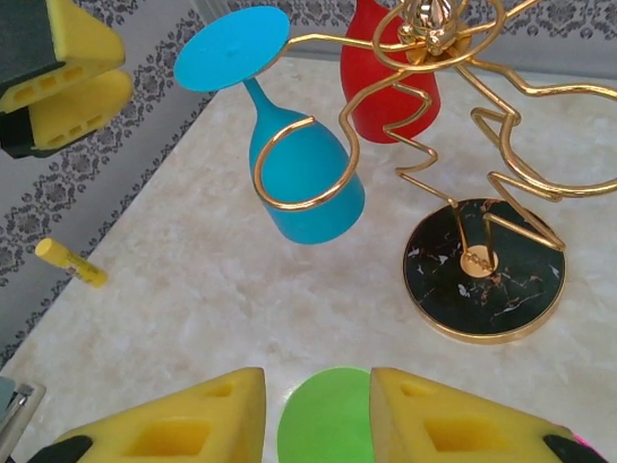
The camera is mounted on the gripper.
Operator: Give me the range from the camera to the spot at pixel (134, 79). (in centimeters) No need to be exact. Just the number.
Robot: 74
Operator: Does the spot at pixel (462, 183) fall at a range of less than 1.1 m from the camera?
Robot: Yes.
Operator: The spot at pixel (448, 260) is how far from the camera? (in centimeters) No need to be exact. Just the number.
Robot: 45
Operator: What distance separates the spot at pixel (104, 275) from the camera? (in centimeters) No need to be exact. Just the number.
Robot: 65
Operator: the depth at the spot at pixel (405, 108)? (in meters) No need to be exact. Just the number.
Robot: 0.37
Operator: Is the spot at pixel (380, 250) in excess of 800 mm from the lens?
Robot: No.
